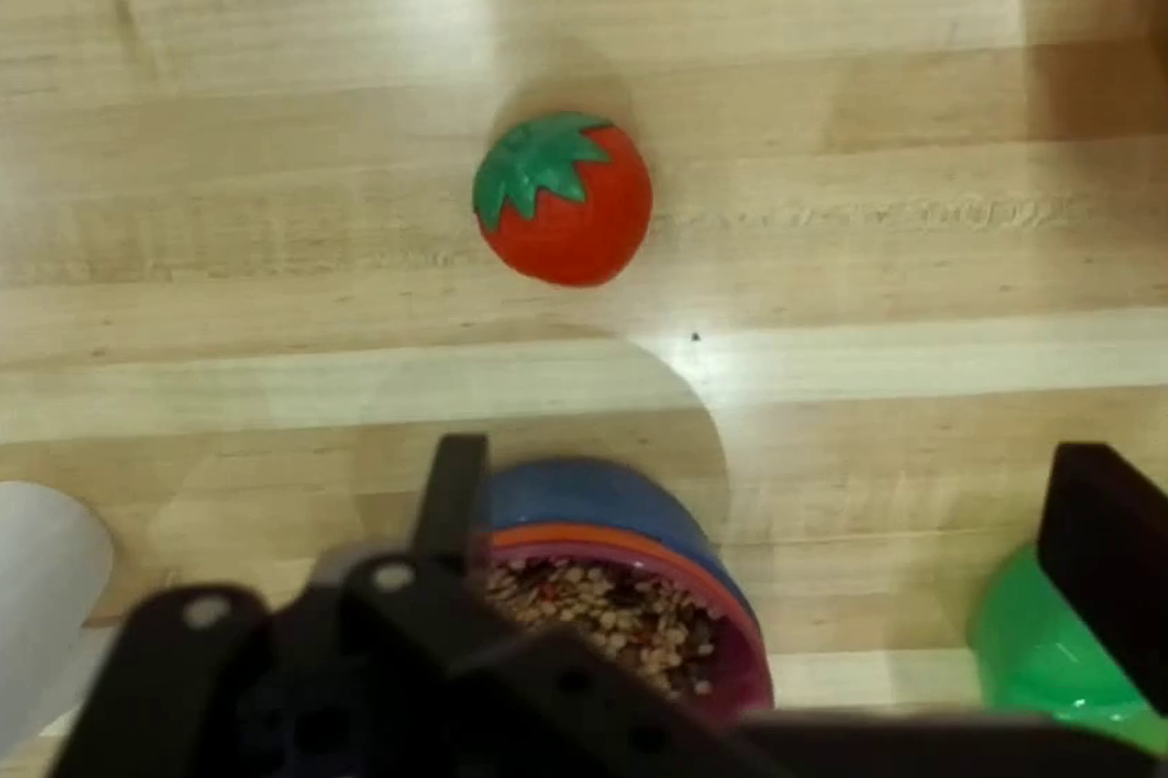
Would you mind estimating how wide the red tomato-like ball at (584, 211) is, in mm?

Approx. 44 millimeters.

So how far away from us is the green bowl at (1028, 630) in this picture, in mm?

Approx. 316 millimeters.

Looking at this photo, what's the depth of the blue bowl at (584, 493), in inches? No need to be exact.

Approx. 12 inches.

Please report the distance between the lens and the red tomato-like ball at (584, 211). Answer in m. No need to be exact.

Approx. 0.24 meters.

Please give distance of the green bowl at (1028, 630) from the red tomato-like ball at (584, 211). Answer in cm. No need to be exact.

Approx. 20 centimeters.

